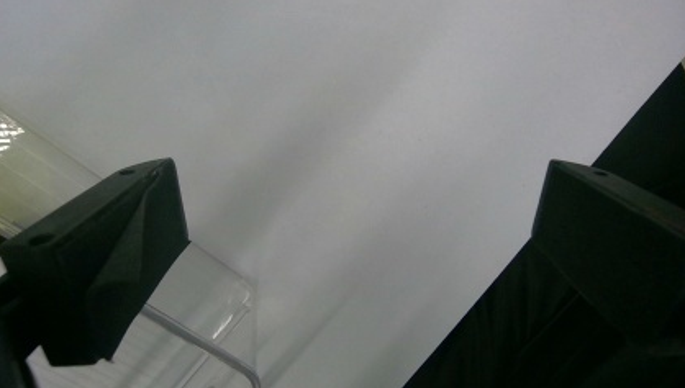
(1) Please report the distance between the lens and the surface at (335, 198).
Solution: 19.2cm from the camera.
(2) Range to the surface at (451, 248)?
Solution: It's roughly 21.3cm from the lens.
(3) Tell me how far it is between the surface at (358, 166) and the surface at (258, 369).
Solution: They're about 12.6cm apart.
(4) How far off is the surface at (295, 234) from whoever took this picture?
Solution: I'd estimate 19.1cm.
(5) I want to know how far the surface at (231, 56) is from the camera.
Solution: The surface at (231, 56) sits about 16.9cm away.
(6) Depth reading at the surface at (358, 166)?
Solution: The depth is 19.2cm.
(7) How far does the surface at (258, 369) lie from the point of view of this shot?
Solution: Maybe 19.9cm.
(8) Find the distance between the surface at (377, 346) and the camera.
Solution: It's 21.3cm away.
